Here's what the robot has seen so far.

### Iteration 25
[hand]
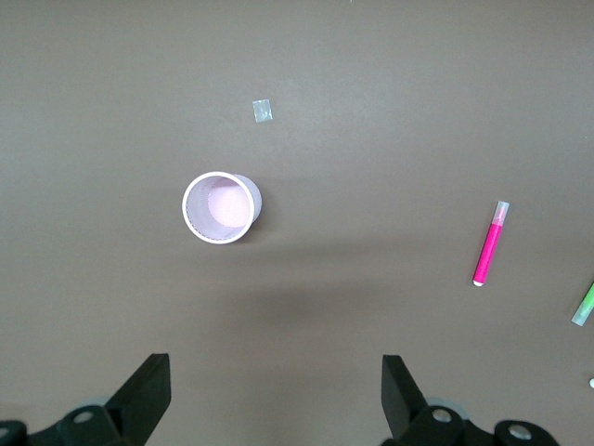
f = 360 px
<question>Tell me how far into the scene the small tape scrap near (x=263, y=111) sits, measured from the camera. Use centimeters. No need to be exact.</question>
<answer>51</answer>

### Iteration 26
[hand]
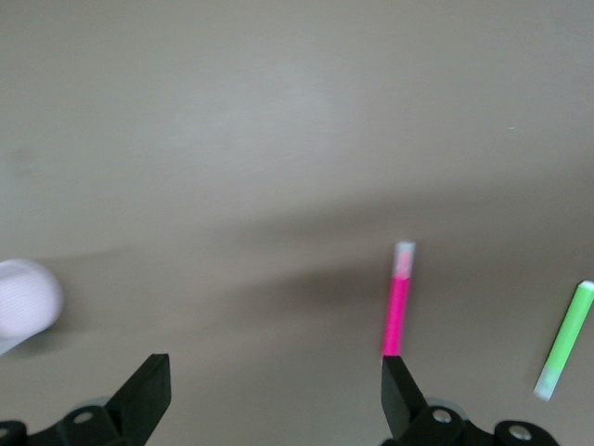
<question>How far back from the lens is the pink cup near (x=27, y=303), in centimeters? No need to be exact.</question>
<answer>33</answer>
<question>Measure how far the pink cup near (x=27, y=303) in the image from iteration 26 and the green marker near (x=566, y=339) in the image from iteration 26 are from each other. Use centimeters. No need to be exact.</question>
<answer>54</answer>
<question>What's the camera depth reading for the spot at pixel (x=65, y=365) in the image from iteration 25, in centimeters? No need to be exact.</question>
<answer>60</answer>
